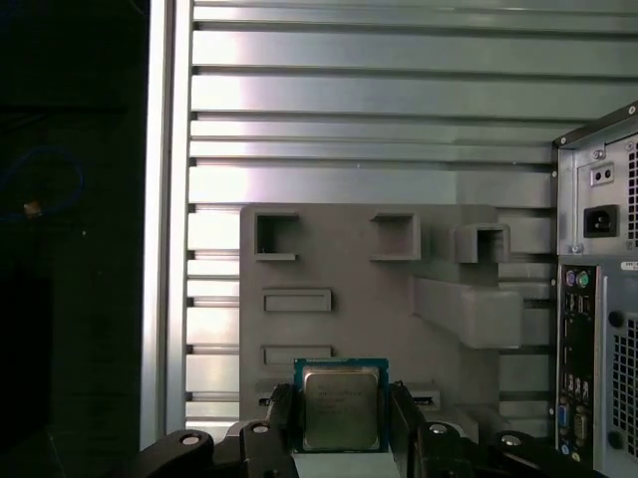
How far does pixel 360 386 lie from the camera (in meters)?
0.15

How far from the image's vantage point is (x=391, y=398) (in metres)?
0.14

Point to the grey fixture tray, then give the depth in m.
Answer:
(369, 270), 0.330 m

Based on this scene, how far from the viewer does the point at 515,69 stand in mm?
345

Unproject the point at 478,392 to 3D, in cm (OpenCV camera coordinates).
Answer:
(13.4, 12.6, 33.0)

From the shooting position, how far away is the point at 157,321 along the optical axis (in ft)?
1.08

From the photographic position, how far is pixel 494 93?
344 millimetres

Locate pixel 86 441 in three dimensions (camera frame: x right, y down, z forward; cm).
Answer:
(-68.1, 57.9, 113.8)

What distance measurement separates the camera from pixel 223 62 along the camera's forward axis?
1.112 feet

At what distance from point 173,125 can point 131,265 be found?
0.94 m

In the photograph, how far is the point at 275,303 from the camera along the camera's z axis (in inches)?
12.50

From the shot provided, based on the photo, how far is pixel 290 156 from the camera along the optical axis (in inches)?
13.32

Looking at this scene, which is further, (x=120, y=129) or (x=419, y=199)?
(x=120, y=129)

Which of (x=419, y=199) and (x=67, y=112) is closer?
(x=419, y=199)

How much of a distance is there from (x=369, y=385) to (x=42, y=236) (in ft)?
4.31

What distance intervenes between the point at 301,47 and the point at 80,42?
1.15 m

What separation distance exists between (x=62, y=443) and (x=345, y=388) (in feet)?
4.41

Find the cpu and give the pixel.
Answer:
(341,406)
